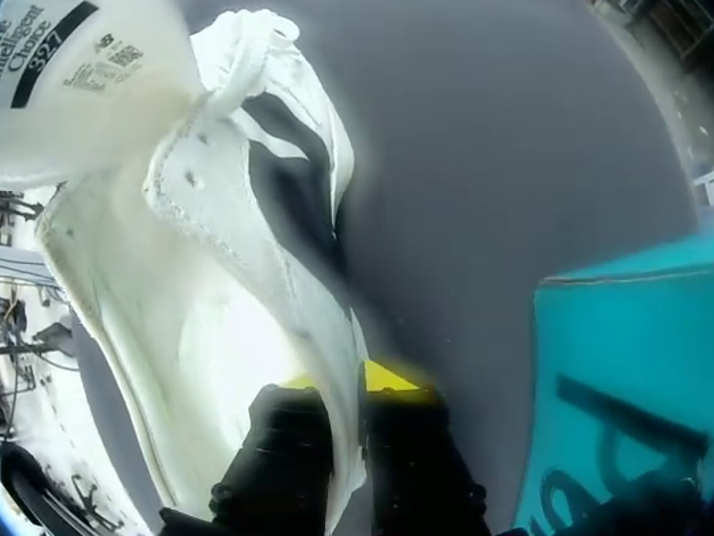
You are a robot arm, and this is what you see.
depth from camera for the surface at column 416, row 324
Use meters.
Roughly 0.148 m
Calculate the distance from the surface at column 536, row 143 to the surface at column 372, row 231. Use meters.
Roughly 0.132 m
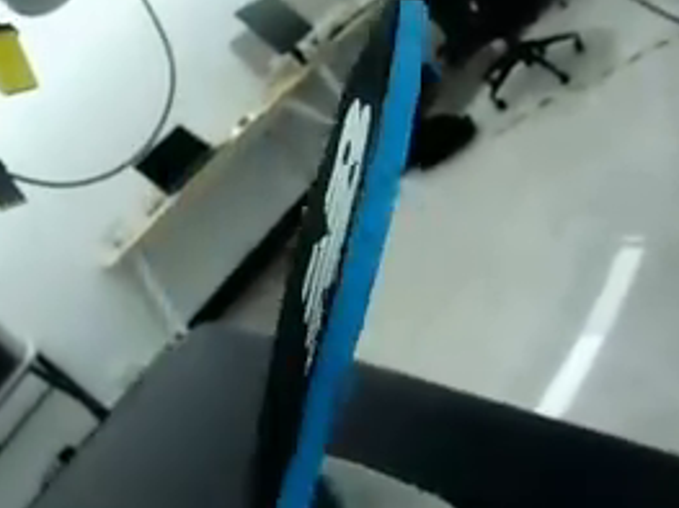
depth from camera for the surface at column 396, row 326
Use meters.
Roughly 1.902 m
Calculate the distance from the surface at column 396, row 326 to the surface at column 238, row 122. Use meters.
Roughly 1.535 m
